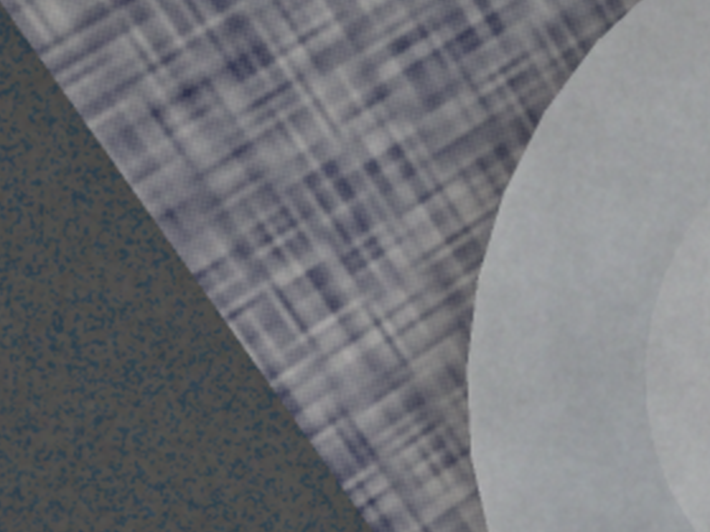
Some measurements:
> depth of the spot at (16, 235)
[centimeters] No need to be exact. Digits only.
24
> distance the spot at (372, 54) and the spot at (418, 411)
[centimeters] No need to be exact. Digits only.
8
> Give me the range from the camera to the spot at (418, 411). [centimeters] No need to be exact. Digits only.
24
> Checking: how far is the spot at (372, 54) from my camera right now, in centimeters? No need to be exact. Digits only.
24
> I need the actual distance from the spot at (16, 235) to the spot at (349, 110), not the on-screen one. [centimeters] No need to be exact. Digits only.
8
